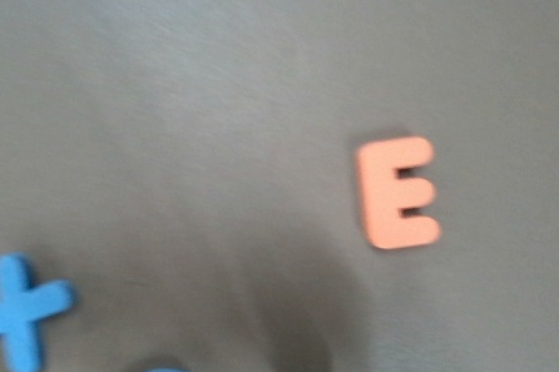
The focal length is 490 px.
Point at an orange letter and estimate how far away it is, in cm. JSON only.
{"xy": [387, 193], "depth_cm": 14.3}
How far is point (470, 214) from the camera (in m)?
0.151
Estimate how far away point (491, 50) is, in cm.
14.6
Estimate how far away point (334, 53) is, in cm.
14.7
